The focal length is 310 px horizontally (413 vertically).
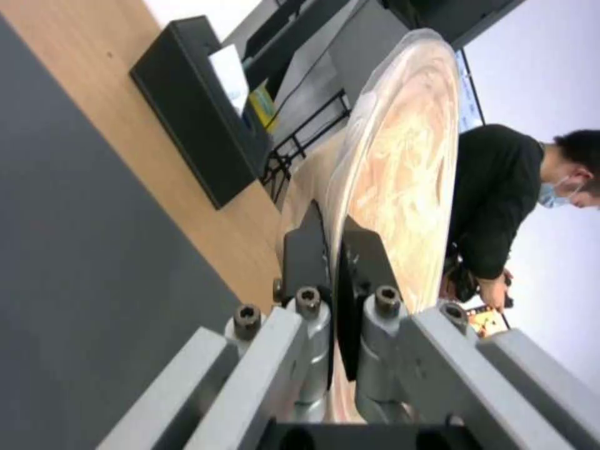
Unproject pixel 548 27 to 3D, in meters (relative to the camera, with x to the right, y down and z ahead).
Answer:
(1.873, -1.117, 2.257)

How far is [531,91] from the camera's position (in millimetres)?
2399

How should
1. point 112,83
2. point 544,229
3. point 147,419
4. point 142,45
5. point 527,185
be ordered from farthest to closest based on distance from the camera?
point 544,229 > point 527,185 > point 142,45 > point 112,83 > point 147,419

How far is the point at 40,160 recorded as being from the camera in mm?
284

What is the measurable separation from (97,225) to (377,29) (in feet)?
5.298

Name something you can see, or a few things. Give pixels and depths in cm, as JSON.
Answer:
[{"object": "bowl", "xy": [400, 162], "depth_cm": 20.1}]

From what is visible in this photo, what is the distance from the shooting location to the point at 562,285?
2.886 m

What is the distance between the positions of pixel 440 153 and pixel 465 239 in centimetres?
99.5

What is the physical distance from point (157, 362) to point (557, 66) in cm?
311.3

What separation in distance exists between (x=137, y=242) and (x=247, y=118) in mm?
242

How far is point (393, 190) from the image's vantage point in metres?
0.204

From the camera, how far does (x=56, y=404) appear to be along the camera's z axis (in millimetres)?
232

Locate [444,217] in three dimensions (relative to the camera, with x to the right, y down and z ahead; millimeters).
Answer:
(106, -5, 220)

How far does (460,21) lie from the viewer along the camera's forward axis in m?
0.516

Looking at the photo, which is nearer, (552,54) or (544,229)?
(552,54)

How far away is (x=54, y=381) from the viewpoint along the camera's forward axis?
0.773 feet

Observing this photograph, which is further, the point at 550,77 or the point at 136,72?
the point at 550,77

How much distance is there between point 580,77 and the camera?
2.321 meters
